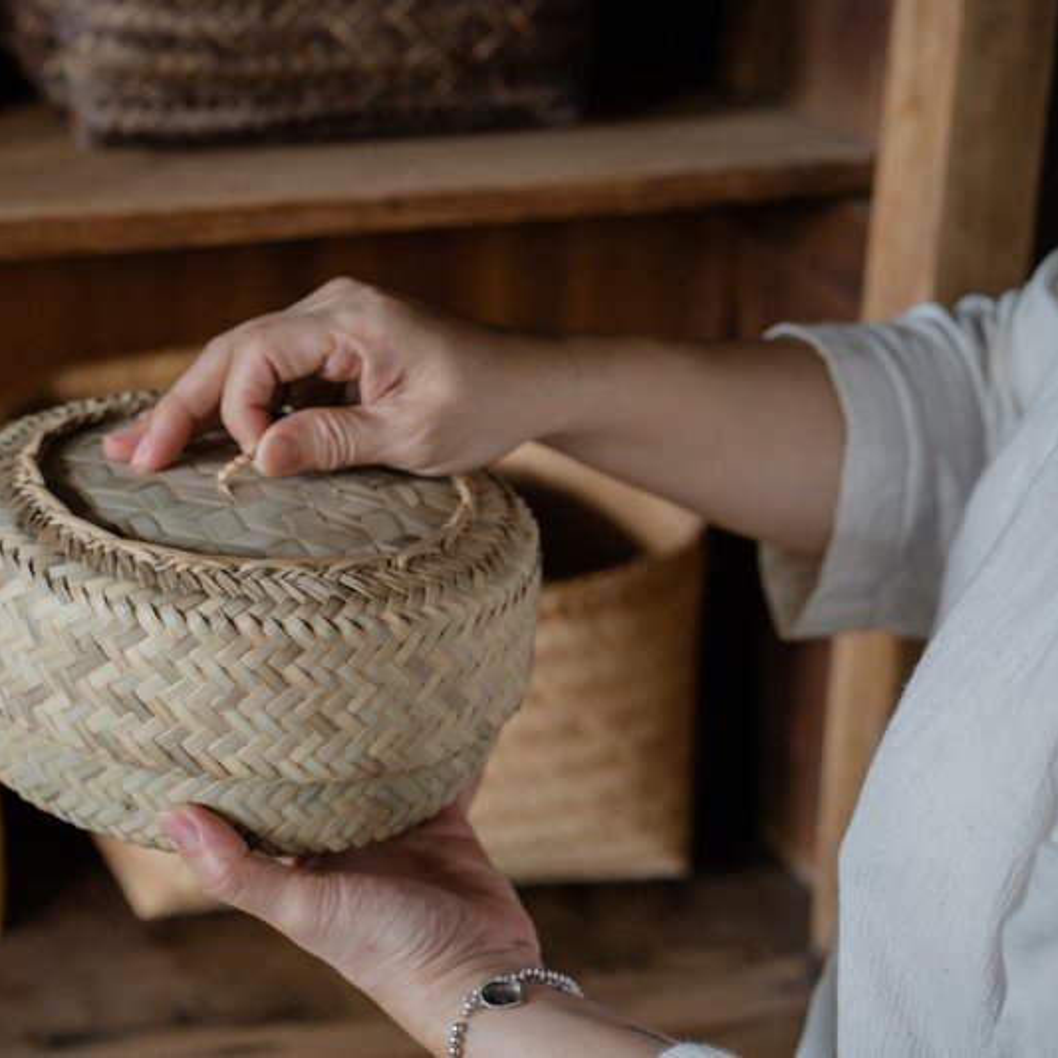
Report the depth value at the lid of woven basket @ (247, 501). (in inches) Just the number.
41.5
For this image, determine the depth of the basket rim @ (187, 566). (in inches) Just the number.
39.9
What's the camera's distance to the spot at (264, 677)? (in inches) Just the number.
39.4
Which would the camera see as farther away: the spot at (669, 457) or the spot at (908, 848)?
spot at (669, 457)
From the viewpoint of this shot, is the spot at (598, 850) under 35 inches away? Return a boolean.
False
